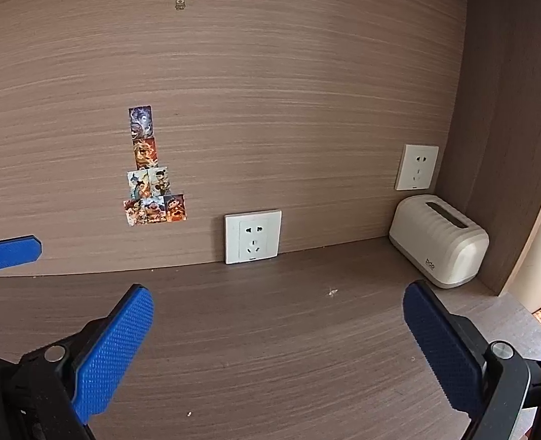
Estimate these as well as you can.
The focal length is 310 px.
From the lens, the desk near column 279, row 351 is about 34.7 cm away.
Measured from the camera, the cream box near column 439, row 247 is 43.4 cm away.
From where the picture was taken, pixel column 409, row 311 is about 10.7 cm away.
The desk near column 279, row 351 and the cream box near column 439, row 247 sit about 28.9 cm from each other.
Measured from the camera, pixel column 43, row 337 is 30.6 cm away.
